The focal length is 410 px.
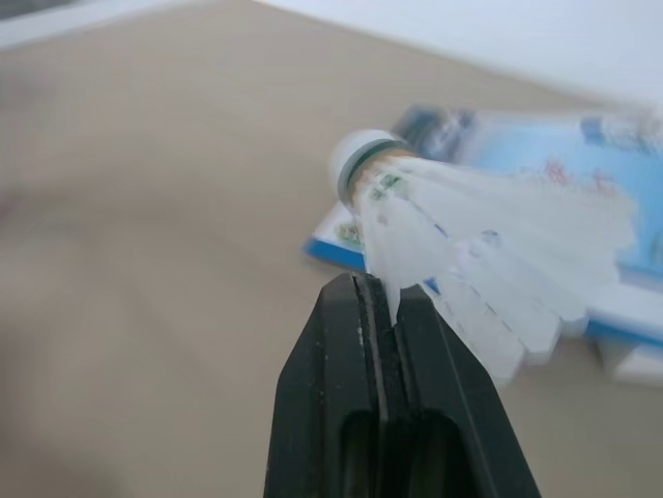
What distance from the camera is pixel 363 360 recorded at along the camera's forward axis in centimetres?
6.2

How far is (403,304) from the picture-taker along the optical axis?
7.3 cm

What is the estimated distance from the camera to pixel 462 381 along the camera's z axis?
0.204 feet

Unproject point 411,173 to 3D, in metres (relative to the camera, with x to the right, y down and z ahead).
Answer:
(0.022, -0.022, 0.116)

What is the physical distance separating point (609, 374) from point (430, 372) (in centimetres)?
18.0

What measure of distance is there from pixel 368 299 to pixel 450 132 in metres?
0.261

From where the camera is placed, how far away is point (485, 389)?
2.46 inches

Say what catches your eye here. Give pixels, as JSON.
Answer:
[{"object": "shuttlecock", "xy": [466, 229]}]

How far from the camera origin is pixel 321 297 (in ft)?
0.258

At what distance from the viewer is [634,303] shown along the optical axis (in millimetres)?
176

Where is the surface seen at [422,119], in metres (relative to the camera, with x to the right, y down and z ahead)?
(0.070, -0.105, 0.326)

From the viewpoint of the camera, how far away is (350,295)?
77 mm

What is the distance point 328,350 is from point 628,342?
0.617ft

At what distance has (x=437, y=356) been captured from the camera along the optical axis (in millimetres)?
64
